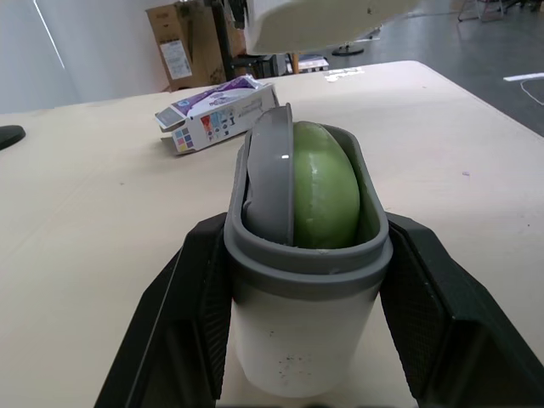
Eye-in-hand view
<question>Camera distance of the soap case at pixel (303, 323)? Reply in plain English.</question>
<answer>In this image, the depth of the soap case at pixel (303, 323) is roughly 7.8 centimeters.</answer>
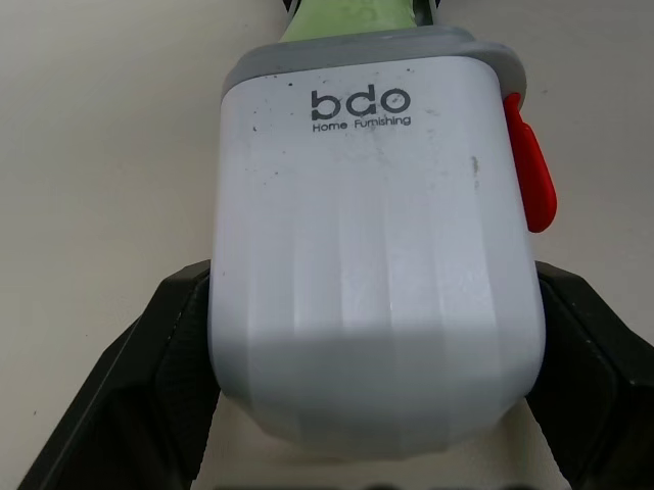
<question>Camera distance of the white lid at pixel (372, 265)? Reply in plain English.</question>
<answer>In this image, the depth of the white lid at pixel (372, 265) is roughly 6.6 centimeters.</answer>
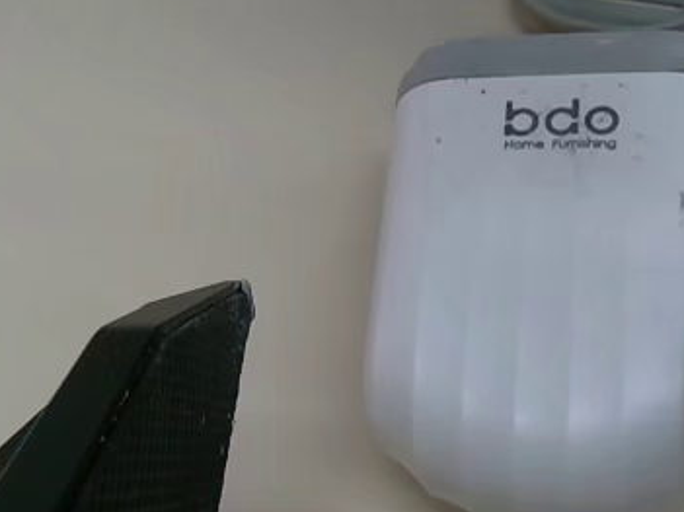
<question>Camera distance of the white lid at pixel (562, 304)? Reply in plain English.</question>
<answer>In this image, the depth of the white lid at pixel (562, 304) is roughly 11.2 centimeters.</answer>
